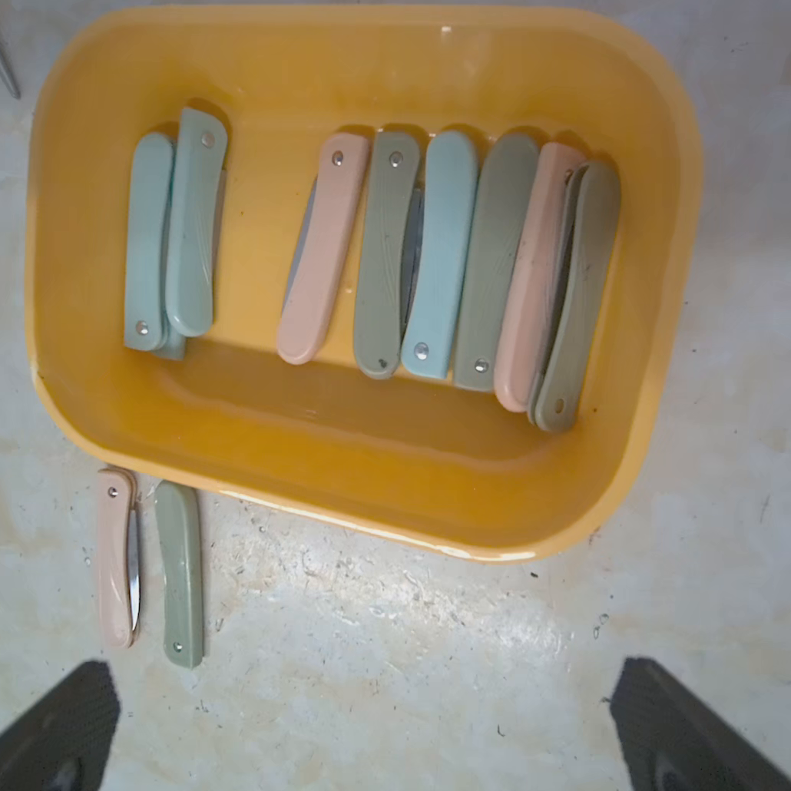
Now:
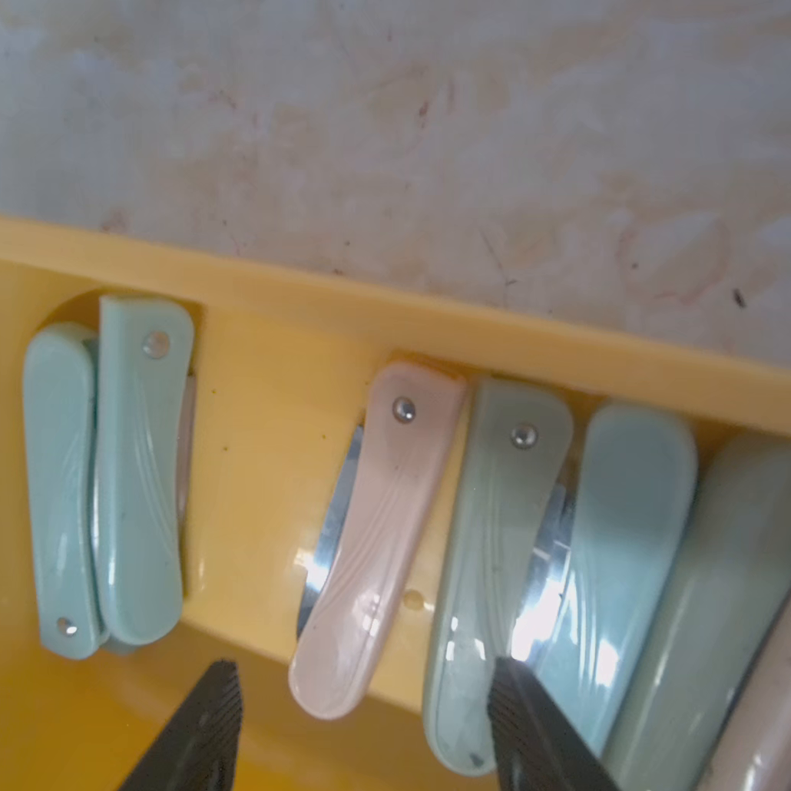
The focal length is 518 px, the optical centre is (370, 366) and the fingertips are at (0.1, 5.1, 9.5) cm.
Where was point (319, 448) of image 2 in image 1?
[294, 203]
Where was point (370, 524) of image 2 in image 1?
[320, 229]
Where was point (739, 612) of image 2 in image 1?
[501, 250]
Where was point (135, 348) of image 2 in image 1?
[197, 139]
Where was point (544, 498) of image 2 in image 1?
[408, 196]
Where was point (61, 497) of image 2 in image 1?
[148, 234]
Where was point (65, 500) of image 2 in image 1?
[150, 235]
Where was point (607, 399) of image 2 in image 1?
[434, 137]
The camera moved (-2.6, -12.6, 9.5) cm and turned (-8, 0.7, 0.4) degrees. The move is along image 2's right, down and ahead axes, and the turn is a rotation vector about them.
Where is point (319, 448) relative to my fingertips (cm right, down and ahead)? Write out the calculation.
Match in image 1: (294, 203)
Lens distortion: small, but non-square pixels can throw off triangulation
Estimated depth: about 14.0 cm
Right of the camera = (x - centre x) * depth / focal length = (319 - 370) * 14.0 / 518 = -1.4 cm
Down from the camera = (y - centre y) * depth / focal length = (448 - 366) * 14.0 / 518 = 2.2 cm
From the fingertips = (right, down, depth) - fingertips = (-1.4, 2.2, 14.0) - (0.1, 5.1, 9.5) = (-1.5, -2.9, 4.5) cm
Is that point where the fingertips would close? no
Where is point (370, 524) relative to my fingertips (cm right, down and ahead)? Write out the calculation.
Match in image 1: (320, 229)
Lens distortion: small, but non-square pixels can throw off triangulation
Estimated depth: about 12.8 cm
Right of the camera: about 0.0 cm
Down from the camera: about 3.6 cm
From the fingertips = (right, down, depth) - fingertips = (0.0, 3.6, 12.8) - (0.1, 5.1, 9.5) = (-0.1, -1.5, 3.3) cm
Is that point where the fingertips would close? no
